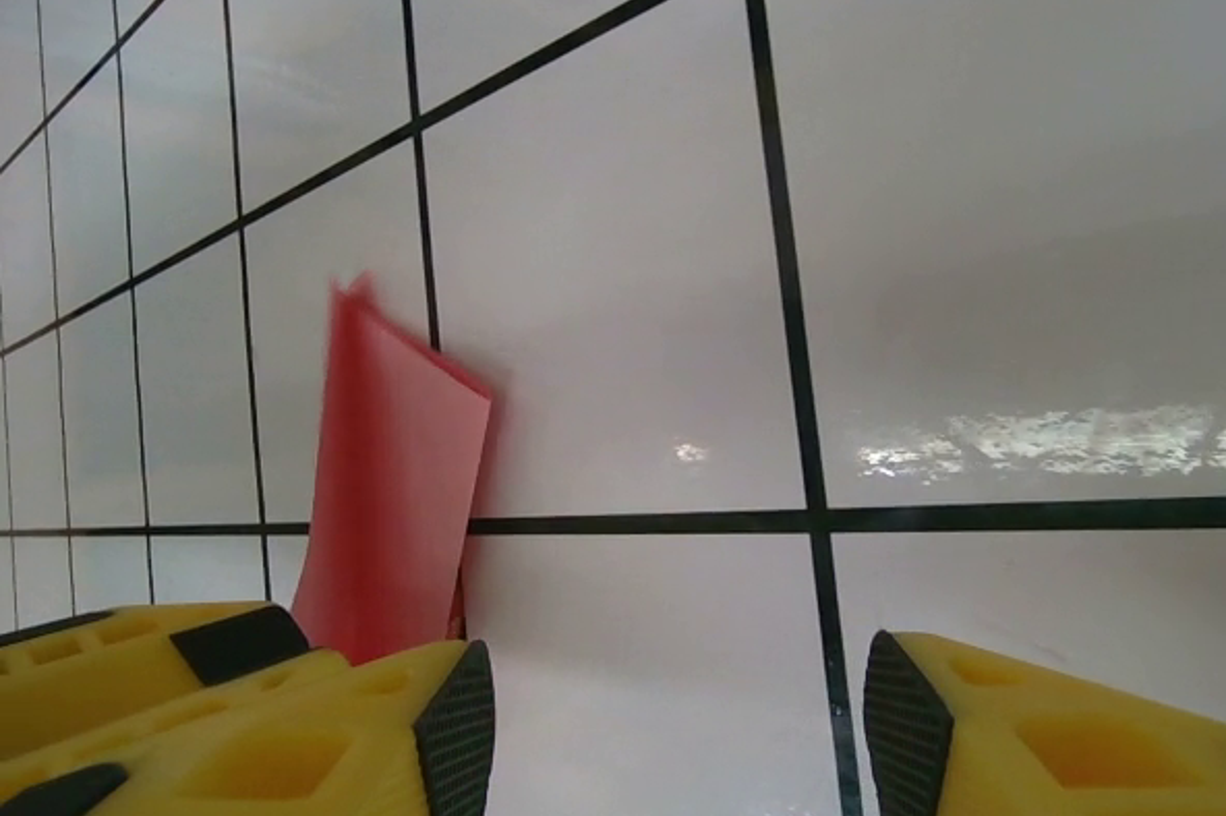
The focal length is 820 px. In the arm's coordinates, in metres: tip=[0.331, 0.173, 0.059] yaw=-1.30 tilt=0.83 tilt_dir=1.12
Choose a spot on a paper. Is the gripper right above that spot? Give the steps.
Paper: pixel (394, 493)
Where the gripper would land: (871, 601)
Error right in the picture ≈ -0.127 m
Error up in the picture ≈ 0.013 m
Picture right, in the arm's axes = (cos(yaw), sin(yaw)) = (cos(-1.30), sin(-1.30)) = (0.267, -0.964)
Picture up, in the arm's axes = (-sin(yaw), cos(yaw)) = (0.964, 0.267)
Move = error right × picture right + error up × picture up = -0.127 × (0.267, -0.964) + 0.013 × (0.964, 0.267) = (-0.021, 0.126) m
Goal = tip + move = (0.331, 0.173) + (-0.021, 0.126) = (0.310, 0.299) m
Length of the move = √((-0.021)² + 0.126²) = 0.128 m
Lined up (within 0.02 m)? 0.128 ≥ 0.02, so no
